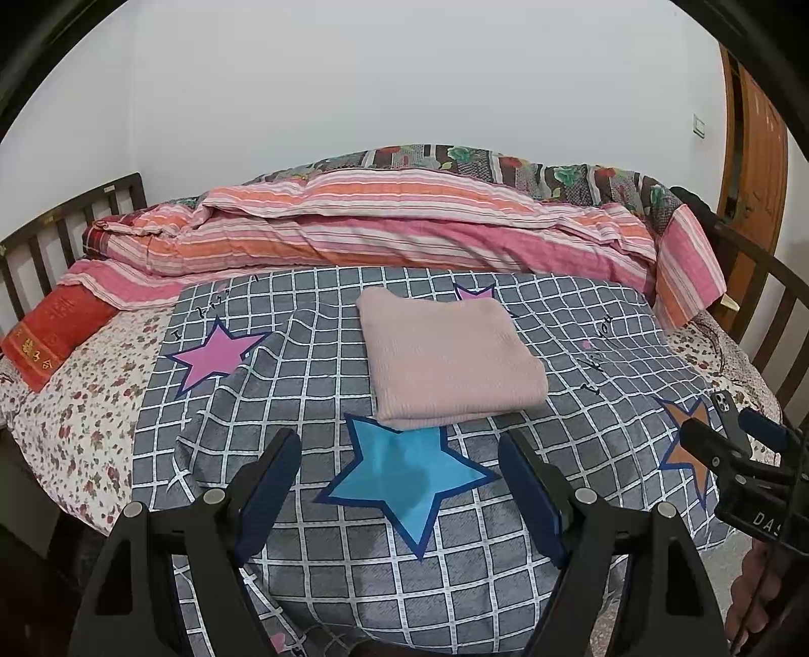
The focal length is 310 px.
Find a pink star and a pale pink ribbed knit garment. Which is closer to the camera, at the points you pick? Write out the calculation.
Pink star: at (220, 354), depth: about 42.7 cm
Pale pink ribbed knit garment: at (442, 363), depth: about 36.0 cm
Depths: 36.0 < 42.7
Answer: pale pink ribbed knit garment
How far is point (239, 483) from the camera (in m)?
0.078
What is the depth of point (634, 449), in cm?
28.7
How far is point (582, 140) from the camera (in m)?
0.598
